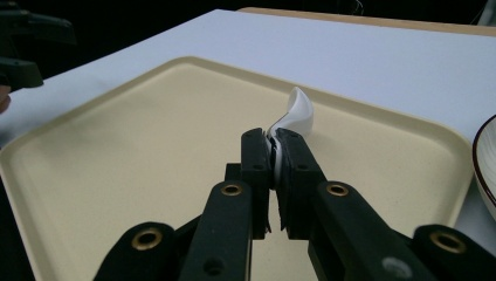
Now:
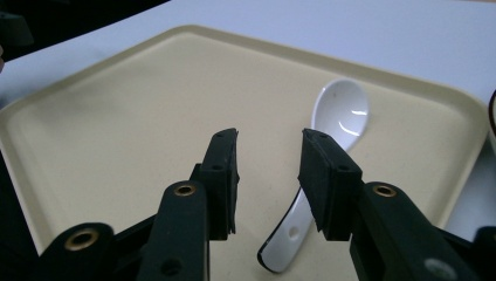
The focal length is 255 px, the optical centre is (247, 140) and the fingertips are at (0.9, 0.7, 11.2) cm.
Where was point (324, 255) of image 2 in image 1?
out of view
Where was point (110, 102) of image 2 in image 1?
[113, 134]
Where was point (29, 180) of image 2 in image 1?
[33, 220]
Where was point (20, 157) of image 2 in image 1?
[24, 194]
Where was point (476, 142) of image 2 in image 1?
[464, 180]
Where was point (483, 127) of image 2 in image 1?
[470, 165]
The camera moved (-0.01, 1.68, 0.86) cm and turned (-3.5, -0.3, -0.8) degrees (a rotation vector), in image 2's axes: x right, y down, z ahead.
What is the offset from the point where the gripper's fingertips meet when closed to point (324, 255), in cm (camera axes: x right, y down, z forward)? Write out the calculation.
Same point in image 1: out of view, so can't triangulate
Estimated depth ≈ 13.0 cm
Right of the camera = (x - centre x) × depth / focal length = (324 - 247) × 13.0 / 255 = 3.9 cm
Down from the camera = (y - centre y) × depth / focal length = (255 - 140) × 13.0 / 255 = 5.9 cm
From the fingertips = (right, down, depth) - fingertips = (3.9, 5.9, 13.0) - (0.9, 0.7, 11.2) = (3.0, 5.2, 1.8) cm
Between the fingers? no
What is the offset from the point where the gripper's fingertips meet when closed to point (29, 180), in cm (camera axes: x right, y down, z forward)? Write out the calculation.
Same point in image 1: (33, 220)
Lens distortion: small
Without the rotation = (33, 220) rotated by (3.5, 0.3, 0.8) degrees = (38, 200)
Disparity in y = 200 - 180 = 20 px
Pixels from centre = 200 - 140 = 60 px
Depth = (focal length × move down - pixels from centre × move ahead) / disparity = (255 × 1.68 - 60 × 0.86) / 20 = (428.4 - 51.6) / 20 = 376.8 / 20 = 18.8 cm
Right of the camera = (x - centre x) × depth / focal length = (29 - 247) × 18.8 / 255 = -16.1 cm
Down from the camera = (y - centre y) × depth / focal length = (180 - 140) × 18.8 / 255 = 2.9 cm
From the fingertips = (right, down, depth) - fingertips = (-16.1, 2.9, 18.8) - (0.9, 0.7, 11.2) = (-17.0, 2.2, 7.6) cm
Between the fingers? no
